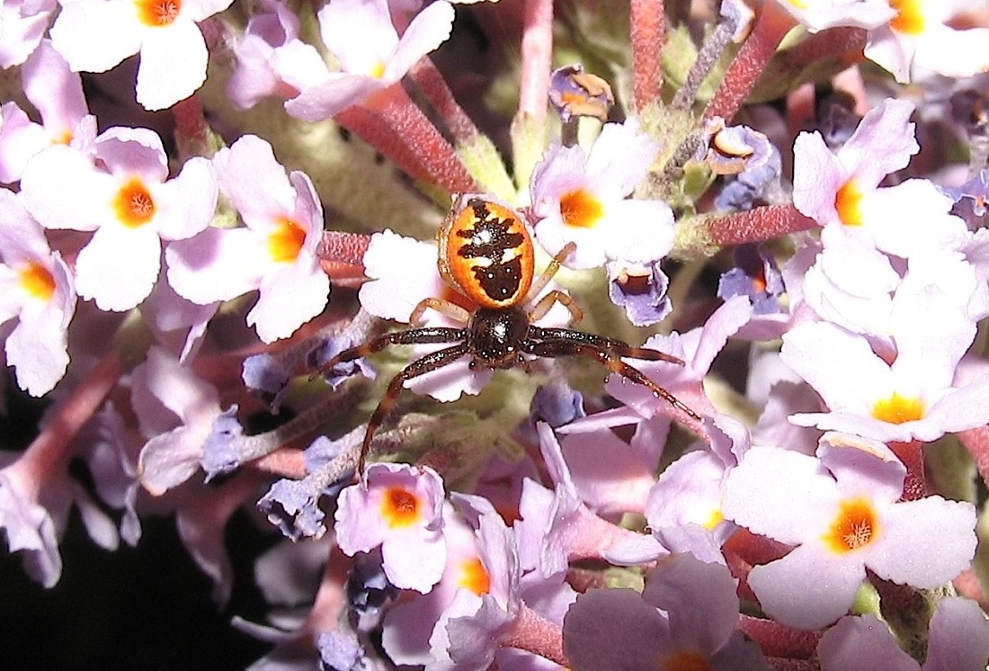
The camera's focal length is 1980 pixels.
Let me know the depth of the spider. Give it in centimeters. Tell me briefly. It's about 9.6 cm away.
